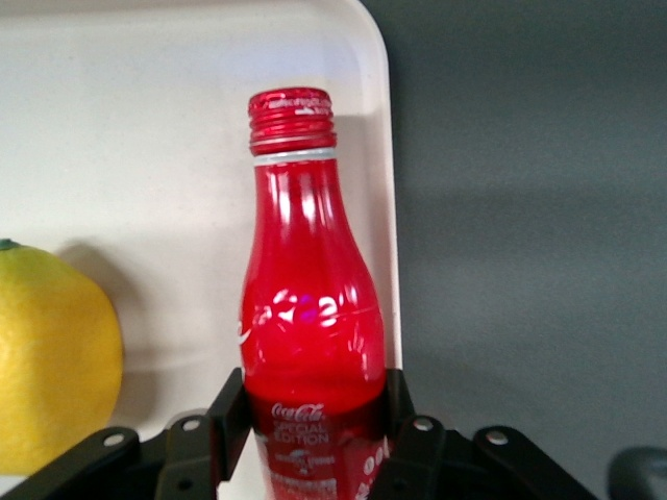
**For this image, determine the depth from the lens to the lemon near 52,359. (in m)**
Roughly 0.135 m from the viewpoint.

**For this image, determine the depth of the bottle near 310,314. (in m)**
Roughly 0.124 m from the viewpoint.

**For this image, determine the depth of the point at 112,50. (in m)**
Roughly 0.157 m from the viewpoint.

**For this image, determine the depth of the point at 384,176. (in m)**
Roughly 0.162 m from the viewpoint.

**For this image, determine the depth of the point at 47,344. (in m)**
Roughly 0.133 m from the viewpoint.

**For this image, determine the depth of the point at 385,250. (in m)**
Roughly 0.168 m from the viewpoint.

